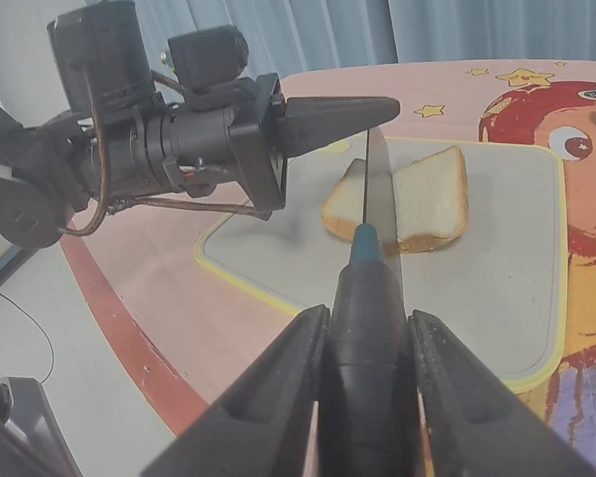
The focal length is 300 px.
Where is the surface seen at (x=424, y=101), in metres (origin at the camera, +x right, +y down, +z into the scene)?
(0.158, -0.173, 0.327)

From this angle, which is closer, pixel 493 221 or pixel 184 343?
pixel 493 221

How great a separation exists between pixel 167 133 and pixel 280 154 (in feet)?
0.223

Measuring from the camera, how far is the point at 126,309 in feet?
0.779

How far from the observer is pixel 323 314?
0.093 meters

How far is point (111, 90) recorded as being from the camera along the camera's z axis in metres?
0.150

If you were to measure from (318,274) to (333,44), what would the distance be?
44.34 inches

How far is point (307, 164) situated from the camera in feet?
0.981

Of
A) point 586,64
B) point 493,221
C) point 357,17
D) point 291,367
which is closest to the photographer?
point 291,367

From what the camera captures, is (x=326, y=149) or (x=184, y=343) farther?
(x=326, y=149)

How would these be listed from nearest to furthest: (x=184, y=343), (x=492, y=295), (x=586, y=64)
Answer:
(x=492, y=295) → (x=184, y=343) → (x=586, y=64)

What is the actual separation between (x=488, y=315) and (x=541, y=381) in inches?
1.61

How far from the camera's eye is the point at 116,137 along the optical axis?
0.169 m

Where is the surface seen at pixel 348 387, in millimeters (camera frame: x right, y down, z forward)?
(11, 38, 73)

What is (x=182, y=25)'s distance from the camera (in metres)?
1.493

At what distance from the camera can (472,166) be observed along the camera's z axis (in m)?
0.205

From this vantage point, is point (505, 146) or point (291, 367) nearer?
point (291, 367)

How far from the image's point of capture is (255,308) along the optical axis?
195 mm

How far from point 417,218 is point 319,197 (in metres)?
0.097

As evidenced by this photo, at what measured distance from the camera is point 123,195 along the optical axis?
0.628 feet

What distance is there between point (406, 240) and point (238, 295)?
11.7 cm

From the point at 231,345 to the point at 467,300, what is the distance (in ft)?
0.443

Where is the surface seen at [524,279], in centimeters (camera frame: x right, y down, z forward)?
(11.6, 2.9, 13.0)
